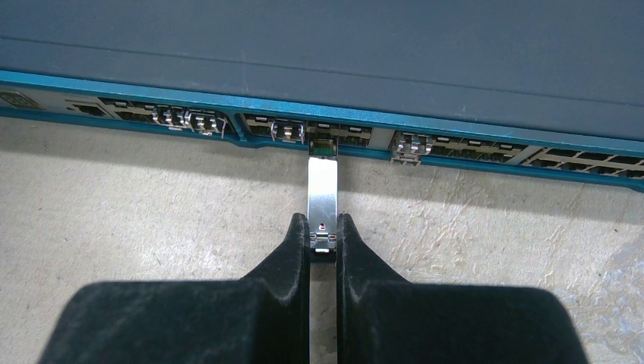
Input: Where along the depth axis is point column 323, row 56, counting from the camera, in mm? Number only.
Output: 140
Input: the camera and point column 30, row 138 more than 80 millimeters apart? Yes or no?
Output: Yes.
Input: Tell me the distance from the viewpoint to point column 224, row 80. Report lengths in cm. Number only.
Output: 13.6
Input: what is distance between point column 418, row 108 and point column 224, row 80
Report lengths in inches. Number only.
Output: 3.2
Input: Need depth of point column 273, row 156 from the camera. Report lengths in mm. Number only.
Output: 172
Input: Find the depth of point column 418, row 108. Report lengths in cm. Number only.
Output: 13.4
